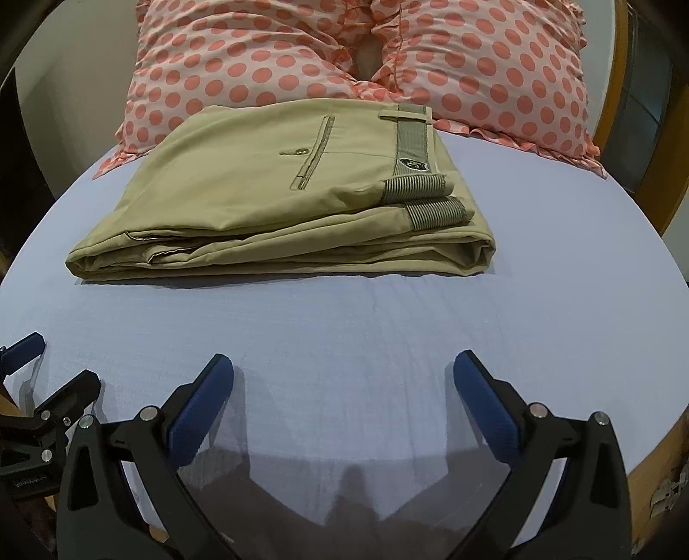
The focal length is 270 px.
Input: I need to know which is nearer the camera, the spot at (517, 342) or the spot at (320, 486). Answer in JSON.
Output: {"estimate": "spot at (320, 486)"}
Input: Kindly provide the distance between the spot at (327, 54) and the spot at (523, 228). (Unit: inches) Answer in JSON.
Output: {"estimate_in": 15.9}
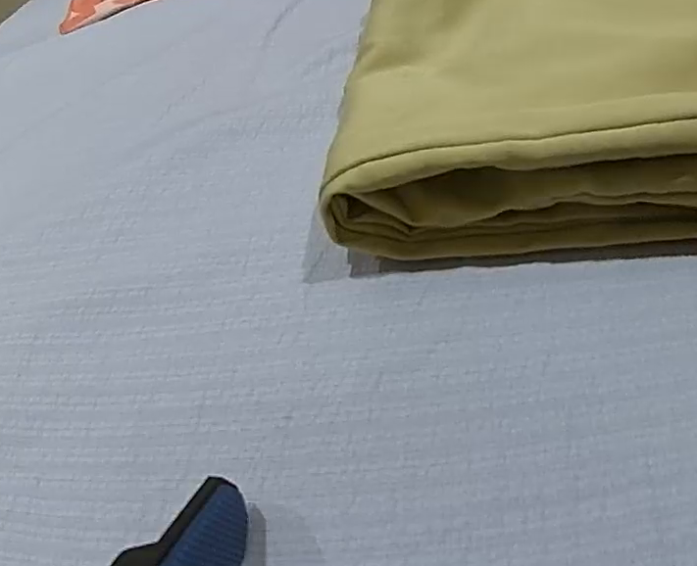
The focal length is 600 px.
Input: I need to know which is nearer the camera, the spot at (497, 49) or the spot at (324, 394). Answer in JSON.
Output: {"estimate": "spot at (324, 394)"}
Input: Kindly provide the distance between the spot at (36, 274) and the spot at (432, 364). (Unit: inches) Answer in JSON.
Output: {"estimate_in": 5.4}
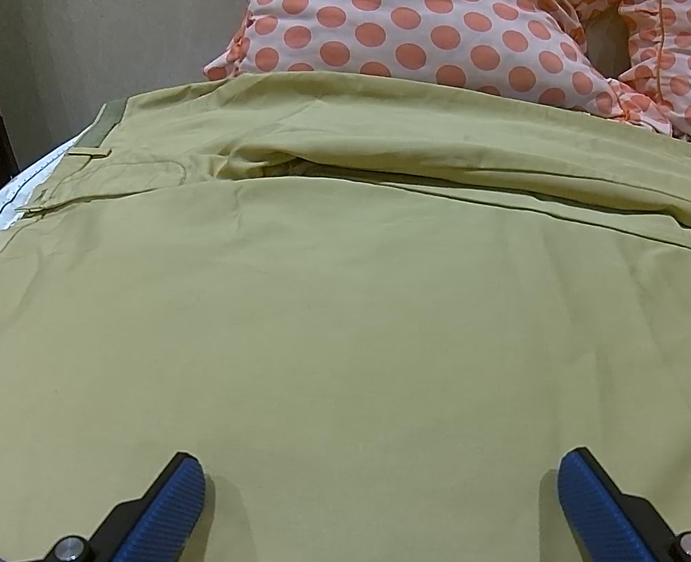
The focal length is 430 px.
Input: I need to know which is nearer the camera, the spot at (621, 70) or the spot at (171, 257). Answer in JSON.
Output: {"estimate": "spot at (171, 257)"}
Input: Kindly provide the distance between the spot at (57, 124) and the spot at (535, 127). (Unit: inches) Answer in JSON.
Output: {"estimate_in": 33.7}
